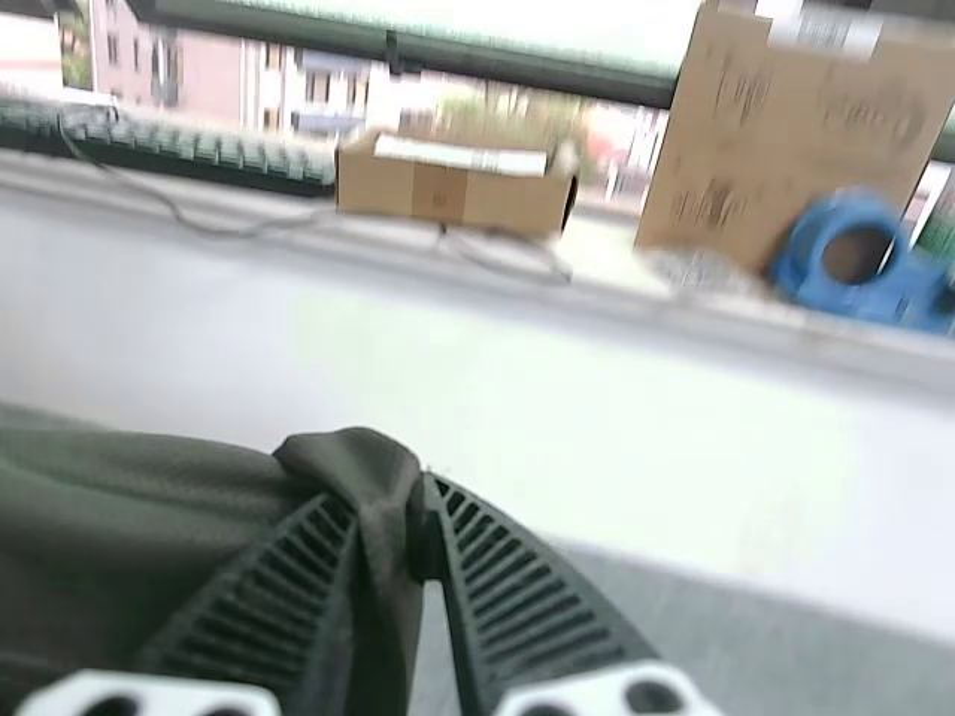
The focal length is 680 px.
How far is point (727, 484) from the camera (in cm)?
52.2
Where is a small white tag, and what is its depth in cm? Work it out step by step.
Pixel: (824, 30)
Edge pixels: (772, 24), (878, 39)
Size in pixels = √((878 - 772)² + (39 - 24)²) = 107 px
Physical size ≈ 6.0 cm
Distance from the camera = focal length · physical size / size in pixels = 680 · 6.0 / 107 = 38.1 cm
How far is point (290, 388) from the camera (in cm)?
58.7
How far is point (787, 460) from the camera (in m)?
0.503
